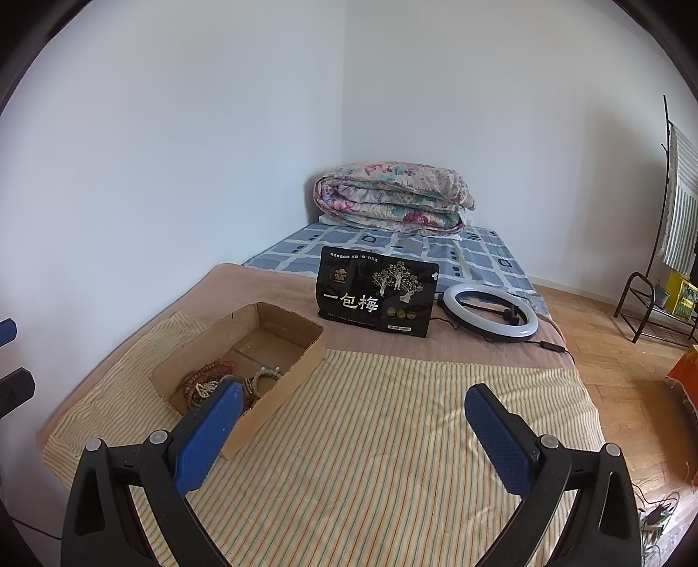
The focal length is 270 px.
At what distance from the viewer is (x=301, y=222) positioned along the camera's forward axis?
1252 millimetres

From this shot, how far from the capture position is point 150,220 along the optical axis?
475mm

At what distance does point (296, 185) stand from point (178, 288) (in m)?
0.740

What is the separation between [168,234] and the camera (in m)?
0.541

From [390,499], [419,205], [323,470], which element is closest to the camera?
[390,499]

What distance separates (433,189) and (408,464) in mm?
1059

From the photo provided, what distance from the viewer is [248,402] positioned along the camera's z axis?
349mm

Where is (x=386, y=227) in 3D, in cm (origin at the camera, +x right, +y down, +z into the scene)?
(16.5, -35.7, 121.3)

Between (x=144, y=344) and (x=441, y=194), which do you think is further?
(x=441, y=194)

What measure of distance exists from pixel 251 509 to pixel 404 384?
0.293 metres

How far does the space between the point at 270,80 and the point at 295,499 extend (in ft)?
3.796

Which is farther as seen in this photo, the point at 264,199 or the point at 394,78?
the point at 394,78

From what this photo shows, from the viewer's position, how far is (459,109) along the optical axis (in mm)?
1186

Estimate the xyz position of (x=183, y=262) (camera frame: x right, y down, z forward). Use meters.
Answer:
(-0.449, -0.109, 0.612)

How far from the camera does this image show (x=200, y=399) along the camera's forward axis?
343 mm

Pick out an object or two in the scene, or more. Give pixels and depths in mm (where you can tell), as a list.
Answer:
- box [301, 345]
- cloth [371, 458]: 300 mm

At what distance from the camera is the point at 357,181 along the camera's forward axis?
44.07 inches

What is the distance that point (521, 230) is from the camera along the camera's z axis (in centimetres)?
142.9
